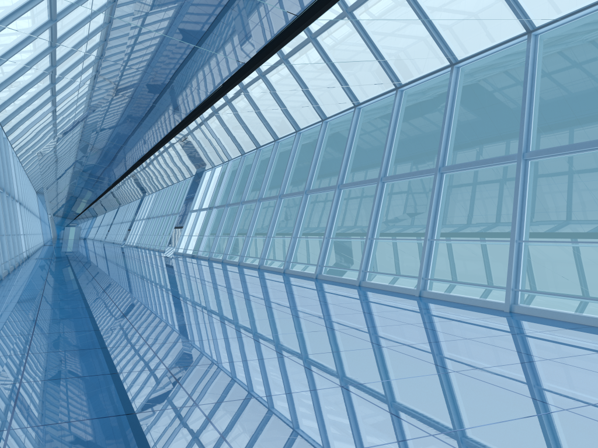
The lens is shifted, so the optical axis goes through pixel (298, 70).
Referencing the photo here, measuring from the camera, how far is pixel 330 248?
116ft

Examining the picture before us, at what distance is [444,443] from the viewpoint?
2.50 m

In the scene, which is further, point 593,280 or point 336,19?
point 593,280

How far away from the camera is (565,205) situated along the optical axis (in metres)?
50.8

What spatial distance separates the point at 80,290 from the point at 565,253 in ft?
171

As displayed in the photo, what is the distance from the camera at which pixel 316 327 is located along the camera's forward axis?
5612 mm

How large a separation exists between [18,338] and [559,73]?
5966 cm

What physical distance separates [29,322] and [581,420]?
567 cm

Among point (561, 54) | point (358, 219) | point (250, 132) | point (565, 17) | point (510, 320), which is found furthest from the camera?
point (561, 54)

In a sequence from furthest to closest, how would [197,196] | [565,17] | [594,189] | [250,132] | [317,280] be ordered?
[594,189] → [197,196] → [250,132] → [317,280] → [565,17]

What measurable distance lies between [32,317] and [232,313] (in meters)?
2.47

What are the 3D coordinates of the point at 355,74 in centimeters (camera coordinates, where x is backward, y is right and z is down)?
(-982, 112, 10)

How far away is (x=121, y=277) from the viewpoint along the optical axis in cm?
1177

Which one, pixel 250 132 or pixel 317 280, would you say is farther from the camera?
pixel 250 132

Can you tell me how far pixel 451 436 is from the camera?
258 cm

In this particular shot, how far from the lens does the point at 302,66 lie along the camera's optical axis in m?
8.41

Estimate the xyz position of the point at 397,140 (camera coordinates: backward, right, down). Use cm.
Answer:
(-4492, 894, 644)

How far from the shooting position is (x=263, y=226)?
112ft

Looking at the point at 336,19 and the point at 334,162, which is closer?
the point at 336,19

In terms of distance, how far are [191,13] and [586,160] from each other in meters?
57.3

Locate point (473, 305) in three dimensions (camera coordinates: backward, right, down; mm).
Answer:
(-7471, 2634, 3568)

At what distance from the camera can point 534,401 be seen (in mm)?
3151

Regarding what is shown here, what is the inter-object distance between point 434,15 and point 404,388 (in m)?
4.69
